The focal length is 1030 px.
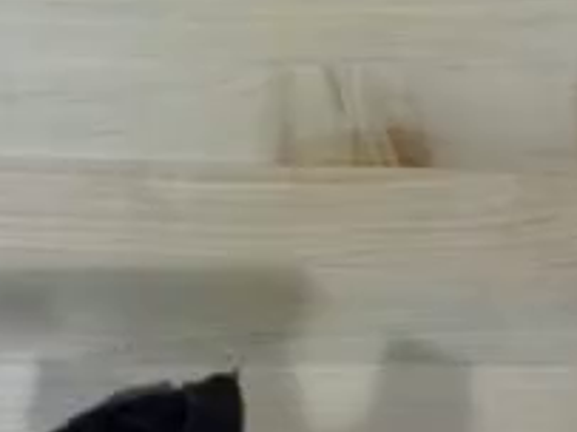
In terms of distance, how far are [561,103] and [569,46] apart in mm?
28

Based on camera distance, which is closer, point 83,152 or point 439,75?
point 83,152

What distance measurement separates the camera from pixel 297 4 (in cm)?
48.6

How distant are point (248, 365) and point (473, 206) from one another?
0.423 feet

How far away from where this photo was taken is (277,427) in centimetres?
46.1

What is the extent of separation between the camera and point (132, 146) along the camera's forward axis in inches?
18.30

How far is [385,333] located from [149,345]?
0.108 m

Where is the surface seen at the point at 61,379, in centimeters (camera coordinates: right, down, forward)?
(-10.0, 7.2, 44.7)

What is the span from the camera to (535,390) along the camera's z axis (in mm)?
485

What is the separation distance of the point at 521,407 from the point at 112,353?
0.630 feet

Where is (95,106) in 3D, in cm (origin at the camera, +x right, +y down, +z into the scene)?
(-8.6, -4.8, 46.4)

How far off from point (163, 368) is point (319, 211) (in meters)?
0.101

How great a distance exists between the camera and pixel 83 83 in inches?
18.28

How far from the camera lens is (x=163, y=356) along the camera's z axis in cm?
45.6

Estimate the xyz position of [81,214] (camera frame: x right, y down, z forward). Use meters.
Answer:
(-0.092, 0.000, 0.457)

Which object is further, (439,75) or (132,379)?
(439,75)

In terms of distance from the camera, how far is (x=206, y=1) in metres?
0.479

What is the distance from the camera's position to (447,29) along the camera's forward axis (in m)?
0.498

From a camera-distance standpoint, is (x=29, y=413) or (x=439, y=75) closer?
(x=29, y=413)

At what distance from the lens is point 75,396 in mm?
447

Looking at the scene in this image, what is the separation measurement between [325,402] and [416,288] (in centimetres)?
6.8
